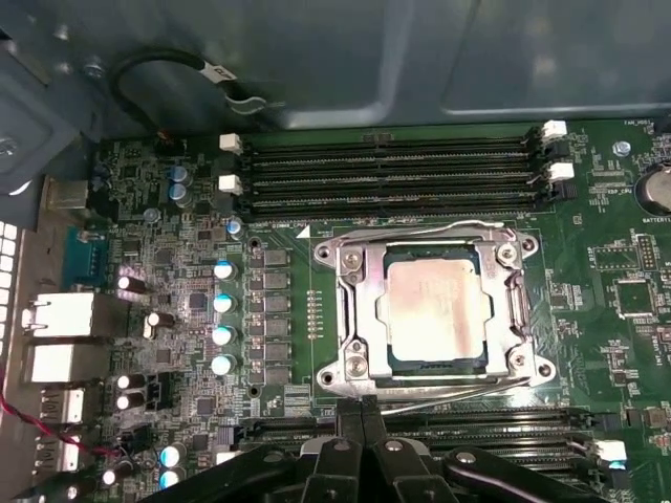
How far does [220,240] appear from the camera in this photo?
193 mm

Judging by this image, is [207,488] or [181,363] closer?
[207,488]

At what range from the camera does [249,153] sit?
192mm

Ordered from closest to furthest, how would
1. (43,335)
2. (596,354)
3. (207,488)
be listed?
(207,488) < (43,335) < (596,354)

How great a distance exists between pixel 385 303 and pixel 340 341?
0.083 feet

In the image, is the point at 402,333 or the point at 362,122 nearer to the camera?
the point at 402,333

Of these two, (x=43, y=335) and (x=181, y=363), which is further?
(x=181, y=363)

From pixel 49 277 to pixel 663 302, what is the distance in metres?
0.267

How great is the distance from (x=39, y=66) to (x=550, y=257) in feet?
0.696

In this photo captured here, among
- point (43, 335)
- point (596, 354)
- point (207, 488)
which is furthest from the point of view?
point (596, 354)

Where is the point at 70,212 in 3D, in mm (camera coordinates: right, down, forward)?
(-113, -19, 177)

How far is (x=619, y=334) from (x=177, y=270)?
0.658ft

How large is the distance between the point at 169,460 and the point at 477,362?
0.133m

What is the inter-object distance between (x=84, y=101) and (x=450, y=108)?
155mm

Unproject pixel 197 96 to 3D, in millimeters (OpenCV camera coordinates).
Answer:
(-58, -69, 178)

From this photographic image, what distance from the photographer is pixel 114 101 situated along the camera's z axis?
16.5 cm

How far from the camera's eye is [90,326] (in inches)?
6.26

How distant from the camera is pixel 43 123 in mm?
140

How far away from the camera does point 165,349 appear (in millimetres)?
184

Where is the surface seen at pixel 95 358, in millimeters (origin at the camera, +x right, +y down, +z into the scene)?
(-99, 43, 172)

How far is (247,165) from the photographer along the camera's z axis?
189 millimetres

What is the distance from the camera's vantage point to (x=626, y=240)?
0.627ft

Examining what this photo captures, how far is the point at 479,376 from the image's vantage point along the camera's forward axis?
0.173m
